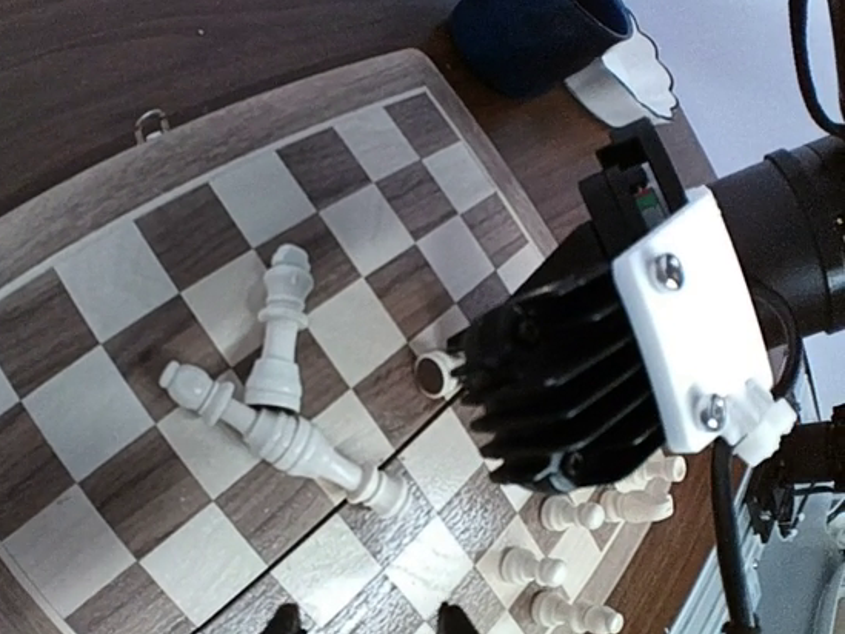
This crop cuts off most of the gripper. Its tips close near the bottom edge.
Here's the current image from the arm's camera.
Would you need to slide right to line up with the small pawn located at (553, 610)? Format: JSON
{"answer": true}
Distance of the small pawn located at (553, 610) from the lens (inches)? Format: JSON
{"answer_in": 7.7}
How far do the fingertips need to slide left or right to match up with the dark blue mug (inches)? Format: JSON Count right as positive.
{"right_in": 3.3}
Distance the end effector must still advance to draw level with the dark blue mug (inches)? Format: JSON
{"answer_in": 9.2}
